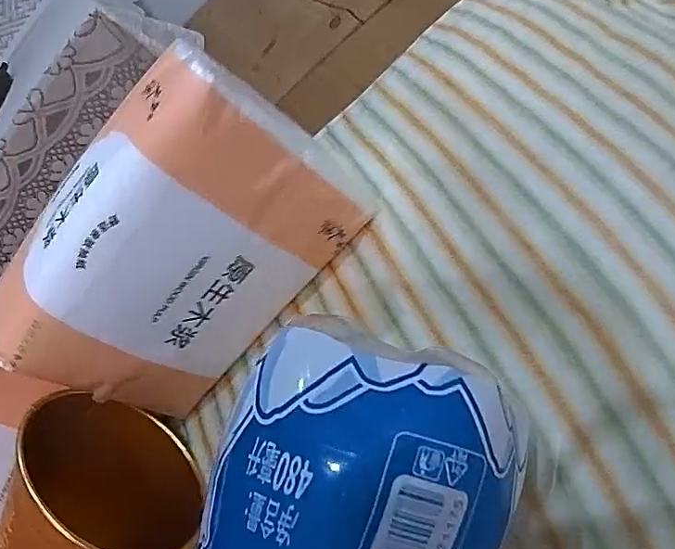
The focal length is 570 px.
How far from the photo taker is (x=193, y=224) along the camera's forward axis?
0.529 feet

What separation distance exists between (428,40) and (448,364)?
16.7 cm

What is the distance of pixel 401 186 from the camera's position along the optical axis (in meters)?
0.20

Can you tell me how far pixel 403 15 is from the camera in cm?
81.0

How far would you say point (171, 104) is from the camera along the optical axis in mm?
147

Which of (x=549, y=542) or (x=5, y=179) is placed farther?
(x=5, y=179)

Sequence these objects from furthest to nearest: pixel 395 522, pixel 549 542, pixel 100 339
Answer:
pixel 100 339 > pixel 549 542 > pixel 395 522

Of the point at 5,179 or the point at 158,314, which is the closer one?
the point at 158,314

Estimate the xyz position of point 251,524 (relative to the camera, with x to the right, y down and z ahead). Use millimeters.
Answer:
(-15, 42, 89)

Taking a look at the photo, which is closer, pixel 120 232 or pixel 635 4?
pixel 120 232

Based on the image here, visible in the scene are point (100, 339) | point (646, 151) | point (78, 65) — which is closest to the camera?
point (646, 151)

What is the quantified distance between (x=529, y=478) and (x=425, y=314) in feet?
0.19

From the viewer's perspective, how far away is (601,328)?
0.13 meters

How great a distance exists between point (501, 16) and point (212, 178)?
5.24 inches

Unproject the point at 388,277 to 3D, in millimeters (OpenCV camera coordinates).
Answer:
(16, 1, 185)

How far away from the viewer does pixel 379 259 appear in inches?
7.50

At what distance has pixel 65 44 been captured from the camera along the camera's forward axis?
69.8cm

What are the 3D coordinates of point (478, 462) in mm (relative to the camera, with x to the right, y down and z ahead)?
(24, 31, 90)

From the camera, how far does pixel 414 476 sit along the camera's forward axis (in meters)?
0.09

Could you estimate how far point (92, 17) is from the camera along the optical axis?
26.77 inches

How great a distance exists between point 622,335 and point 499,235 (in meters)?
0.05

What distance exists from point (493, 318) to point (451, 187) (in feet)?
0.16

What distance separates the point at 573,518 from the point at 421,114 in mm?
146
